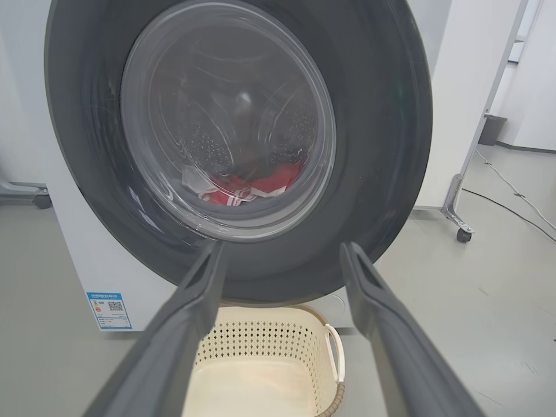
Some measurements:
delta depth pixel (x=527, y=215) vs pixel (x=44, y=21)?
A: 1.041 meters
B: 5.178 meters
C: 1.777 meters
D: 3.033 meters
A
For this image, determine the depth of pixel (x=448, y=343).
A: 0.374 meters
B: 0.661 meters
B
Does pixel (x=131, y=15) or pixel (x=192, y=55) sit farther from the camera?
A: pixel (x=131, y=15)
B: pixel (x=192, y=55)
B
Estimate how far from the lens pixel (x=333, y=264) is.
A: 0.164 meters
B: 0.355 meters
C: 0.075 meters
B
Estimate how far from the lens pixel (x=100, y=50) is.
A: 0.371 meters
B: 0.660 meters
C: 1.173 meters
D: 0.209 meters
A
